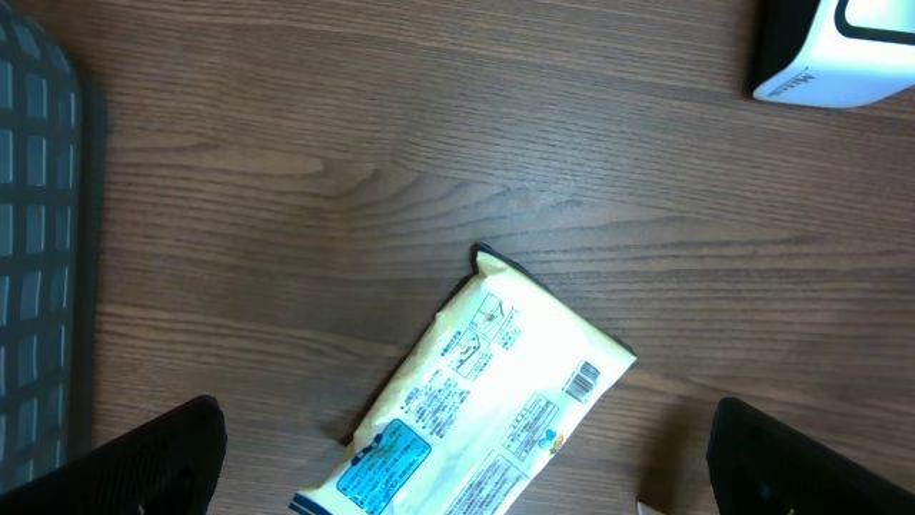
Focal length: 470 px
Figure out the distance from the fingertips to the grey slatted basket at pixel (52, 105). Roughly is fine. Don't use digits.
thirty centimetres
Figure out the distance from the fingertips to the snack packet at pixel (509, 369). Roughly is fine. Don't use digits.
twenty-three centimetres
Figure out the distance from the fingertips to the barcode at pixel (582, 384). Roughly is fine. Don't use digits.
twenty-three centimetres
